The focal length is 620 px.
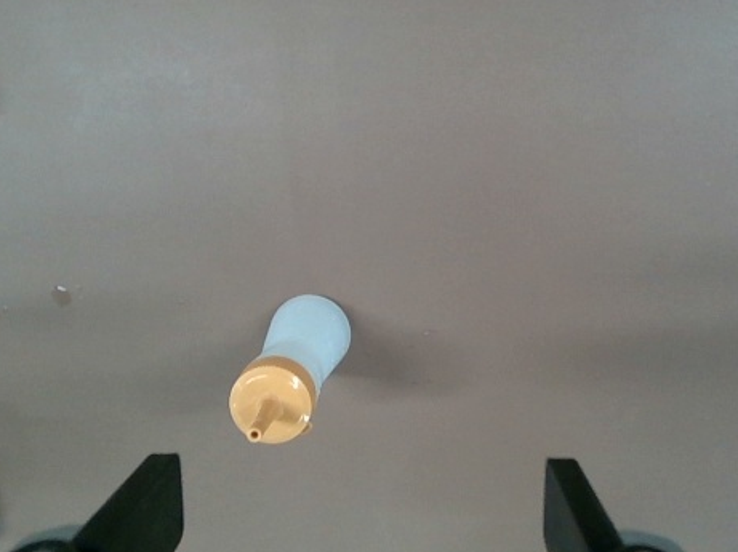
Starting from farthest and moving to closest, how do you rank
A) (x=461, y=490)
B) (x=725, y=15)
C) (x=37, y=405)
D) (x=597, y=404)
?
(x=37, y=405), (x=461, y=490), (x=597, y=404), (x=725, y=15)

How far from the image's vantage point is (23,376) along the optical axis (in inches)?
23.81

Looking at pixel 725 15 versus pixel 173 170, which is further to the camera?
pixel 173 170

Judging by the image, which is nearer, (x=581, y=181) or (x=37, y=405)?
(x=581, y=181)

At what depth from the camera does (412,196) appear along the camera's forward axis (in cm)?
51.6

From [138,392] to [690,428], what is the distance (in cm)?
49.8

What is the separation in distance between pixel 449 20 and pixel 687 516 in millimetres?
480

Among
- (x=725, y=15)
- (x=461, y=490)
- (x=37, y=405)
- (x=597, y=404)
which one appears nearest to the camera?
(x=725, y=15)

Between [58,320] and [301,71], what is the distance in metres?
0.320

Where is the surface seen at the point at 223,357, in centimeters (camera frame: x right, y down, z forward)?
(-13.0, 7.3, 57.2)

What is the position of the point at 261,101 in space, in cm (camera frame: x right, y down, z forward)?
(-8.9, -14.5, 51.6)

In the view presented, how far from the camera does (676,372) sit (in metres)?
0.518

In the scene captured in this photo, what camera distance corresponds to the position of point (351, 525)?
59.3 cm

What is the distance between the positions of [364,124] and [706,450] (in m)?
0.410

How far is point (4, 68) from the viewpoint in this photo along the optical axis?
0.541 meters

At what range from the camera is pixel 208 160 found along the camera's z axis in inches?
20.99

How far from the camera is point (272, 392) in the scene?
1.289 feet

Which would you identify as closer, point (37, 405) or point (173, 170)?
point (173, 170)

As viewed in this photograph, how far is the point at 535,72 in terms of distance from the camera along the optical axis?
480 mm

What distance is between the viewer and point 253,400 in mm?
394

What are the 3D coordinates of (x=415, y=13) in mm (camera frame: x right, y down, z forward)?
(37, -210, 483)

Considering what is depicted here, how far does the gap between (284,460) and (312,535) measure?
80 millimetres

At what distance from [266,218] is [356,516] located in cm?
28.9
